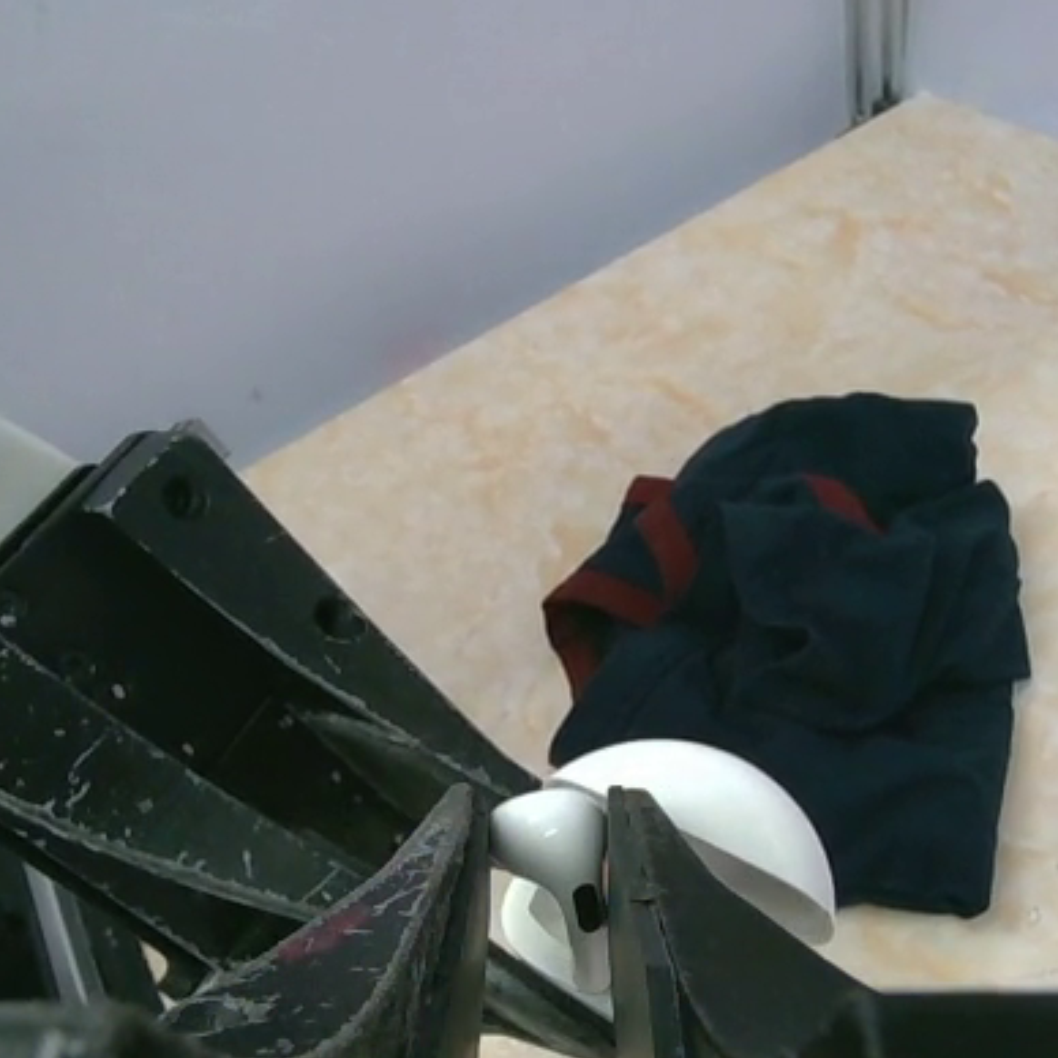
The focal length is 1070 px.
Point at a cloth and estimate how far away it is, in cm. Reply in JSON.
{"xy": [797, 606], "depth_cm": 41.9}
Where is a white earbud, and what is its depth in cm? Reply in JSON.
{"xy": [549, 833], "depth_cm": 14.2}
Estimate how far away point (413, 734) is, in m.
0.18
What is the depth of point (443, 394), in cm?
65.8
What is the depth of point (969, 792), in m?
0.39
